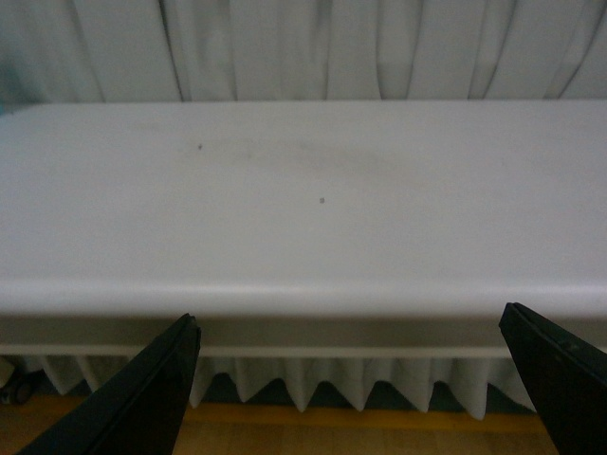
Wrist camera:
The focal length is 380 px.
How much is the distance from the point at <424, 308> to the point at <464, 70> (cm)? Tell me briefly. It's about 43.4 centimetres.
i need the depth for the point at <464, 70>
[cm] Tell me briefly. Roughly 54.1 centimetres.
Say whether the point at <537, 105> sits closer to the lens than the point at <187, 350> does. Return a boolean. false
Is the point at <424, 308> less than 10 centimetres from the camera? Return a boolean. false
Tell me which of the point at <295, 51> and the point at <275, 198> is more distant from the lens. Tell me briefly. It would be the point at <295, 51>.
